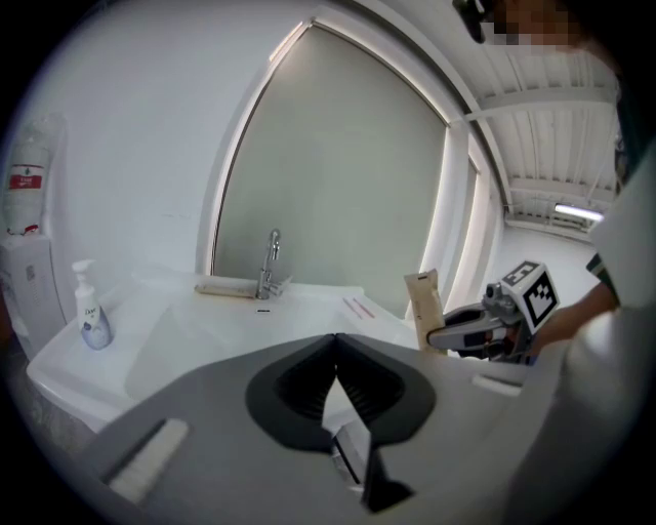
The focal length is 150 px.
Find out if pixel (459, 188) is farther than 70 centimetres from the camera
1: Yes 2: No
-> 1
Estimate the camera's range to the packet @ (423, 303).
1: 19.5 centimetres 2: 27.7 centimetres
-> 1
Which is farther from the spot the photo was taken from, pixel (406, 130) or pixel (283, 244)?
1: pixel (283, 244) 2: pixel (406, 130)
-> 2
